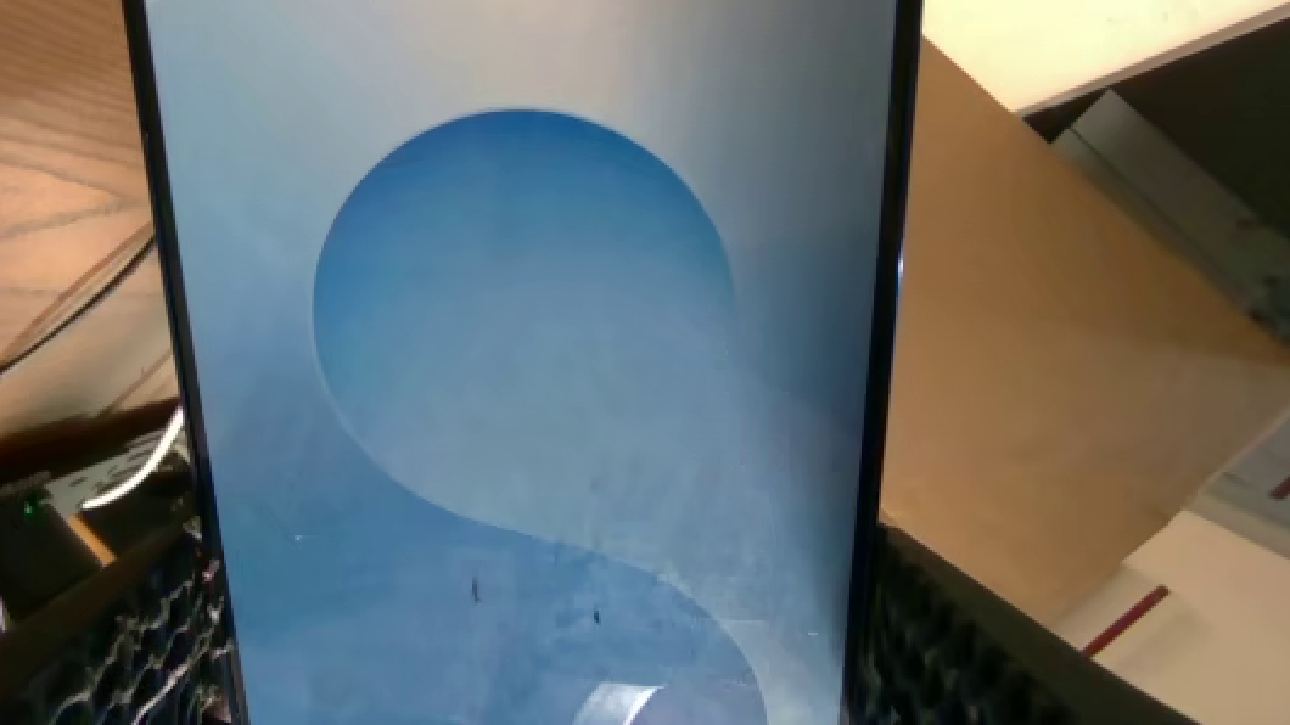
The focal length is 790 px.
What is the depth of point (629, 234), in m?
0.077
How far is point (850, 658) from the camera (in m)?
0.088
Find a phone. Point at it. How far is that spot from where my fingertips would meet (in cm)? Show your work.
Where the fingertips would meet: pixel (533, 567), depth: about 9.5 cm
Phone: pixel (526, 69), depth: about 7.3 cm
Ahead = object depth - fingertip depth = 7.3 - 9.5 = -2.2 cm
Right of the fingertips: about 0.0 cm
Down from the fingertips: about -5.4 cm
Total distance = sqrt(ahead^2 + right^2 + down^2) = sqrt((-2.2)^2 + 0.0^2 + (-5.4)^2) = 5.8 cm
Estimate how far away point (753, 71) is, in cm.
7.3
